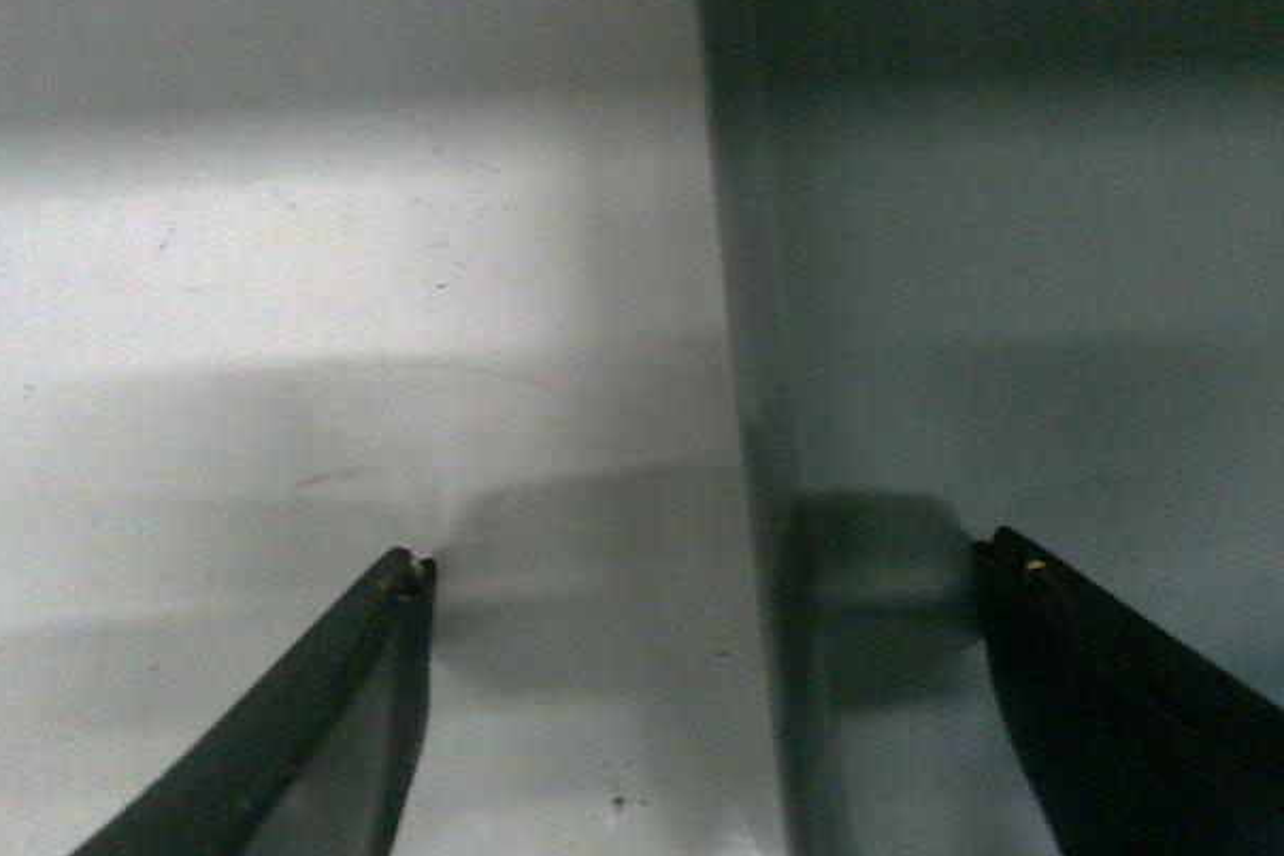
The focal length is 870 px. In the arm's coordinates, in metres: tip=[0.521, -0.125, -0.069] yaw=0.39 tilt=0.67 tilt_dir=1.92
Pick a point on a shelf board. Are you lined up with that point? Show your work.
Shelf board: at (305, 280)
Going straight down, the gripper lands at: (692, 573)
Offset right in the image ≈ -0.047 m
Offset up in the image ≈ 0.038 m
Image right, in the arm's axes = (cos(yaw), sin(yaw)) = (cos(0.39), sin(0.39)) = (0.925, 0.380)
Image up, in the arm's axes = (-sin(yaw), cos(yaw)) = (-0.380, 0.925)
Move = offset right * image right + offset up * image up = -0.047 * (0.925, 0.380) + 0.038 * (-0.380, 0.925) = (-0.058, 0.017) m
New position = tip + move = (0.521, -0.125) + (-0.058, 0.017) = (0.463, -0.108) m
Distance to move = sqrt((-0.058)^2 + 0.017^2) = 0.060 m
Lined up (within 0.02 m)? 0.060 >= 0.02, so no
